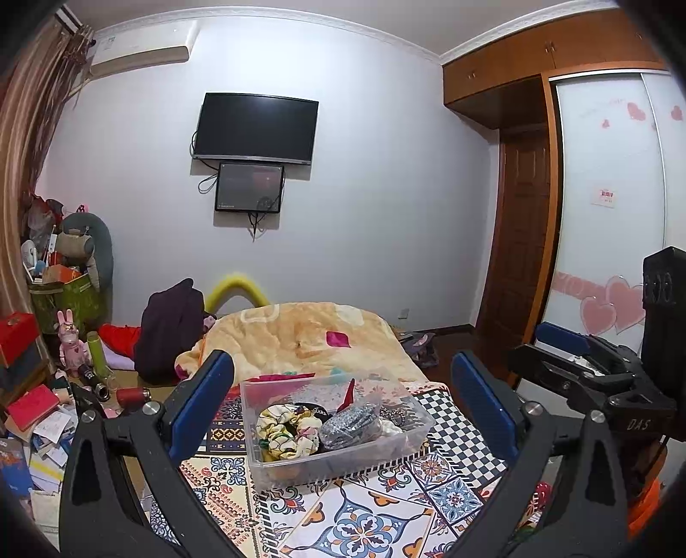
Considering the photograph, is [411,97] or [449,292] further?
[449,292]

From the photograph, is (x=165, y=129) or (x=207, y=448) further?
(x=165, y=129)

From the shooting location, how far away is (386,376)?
448mm

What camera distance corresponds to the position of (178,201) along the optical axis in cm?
134.5

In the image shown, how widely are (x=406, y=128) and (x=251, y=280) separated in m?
1.580

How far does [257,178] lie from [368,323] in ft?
3.426

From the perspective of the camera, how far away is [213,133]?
4.121ft

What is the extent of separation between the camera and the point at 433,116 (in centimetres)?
179.0

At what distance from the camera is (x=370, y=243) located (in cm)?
186.0

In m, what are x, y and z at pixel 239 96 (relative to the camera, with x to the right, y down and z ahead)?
(-0.633, -1.100, 1.238)

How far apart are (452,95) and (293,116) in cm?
134.8

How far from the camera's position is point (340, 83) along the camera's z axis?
1.486 metres

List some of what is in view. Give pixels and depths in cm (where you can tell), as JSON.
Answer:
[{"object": "patterned tablecloth", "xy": [365, 515]}, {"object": "clear plastic bin", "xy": [300, 464]}, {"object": "wall-mounted television", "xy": [256, 129], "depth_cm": 133.8}, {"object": "orange blanket", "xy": [300, 335], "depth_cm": 90.3}, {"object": "yellow floral scrunchie", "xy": [283, 425], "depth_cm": 29.5}]

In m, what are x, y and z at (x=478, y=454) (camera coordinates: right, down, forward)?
(0.225, 0.295, 0.323)

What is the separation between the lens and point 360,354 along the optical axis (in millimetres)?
856

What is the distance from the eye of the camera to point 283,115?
1369 millimetres

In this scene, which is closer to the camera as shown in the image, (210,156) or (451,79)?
(210,156)

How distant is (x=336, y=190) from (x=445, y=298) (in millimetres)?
1373
